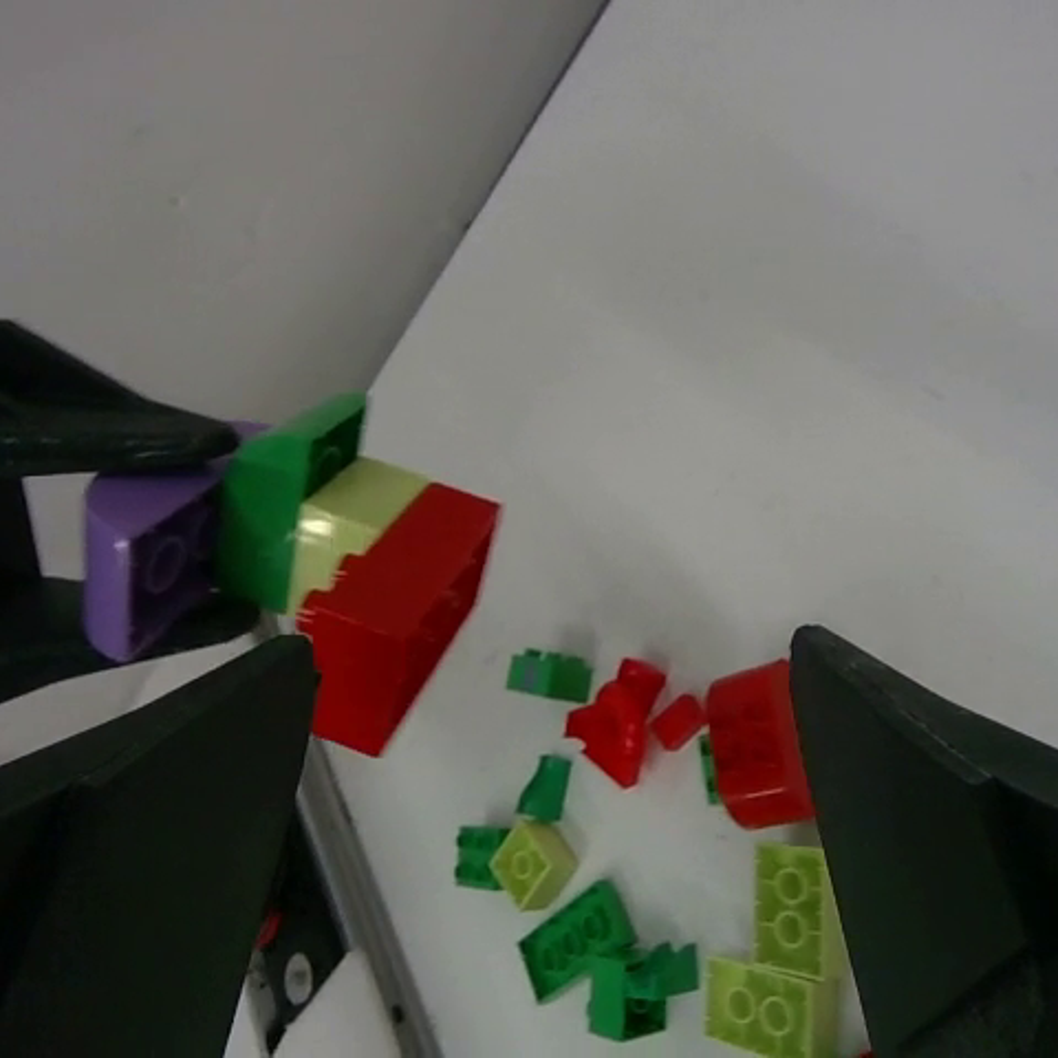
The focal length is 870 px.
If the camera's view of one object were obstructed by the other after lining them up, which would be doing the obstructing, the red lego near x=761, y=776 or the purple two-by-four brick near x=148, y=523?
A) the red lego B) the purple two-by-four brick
B
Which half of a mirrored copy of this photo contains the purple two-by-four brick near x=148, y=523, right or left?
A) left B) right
B
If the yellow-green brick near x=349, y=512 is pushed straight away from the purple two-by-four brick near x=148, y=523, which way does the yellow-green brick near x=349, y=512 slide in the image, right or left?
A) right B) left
A
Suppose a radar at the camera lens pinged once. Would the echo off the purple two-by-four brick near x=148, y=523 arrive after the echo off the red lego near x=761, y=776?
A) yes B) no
B
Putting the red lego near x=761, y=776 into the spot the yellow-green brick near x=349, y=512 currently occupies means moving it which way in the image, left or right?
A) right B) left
B
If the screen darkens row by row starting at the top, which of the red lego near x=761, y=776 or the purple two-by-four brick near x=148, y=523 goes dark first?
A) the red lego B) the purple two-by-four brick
B
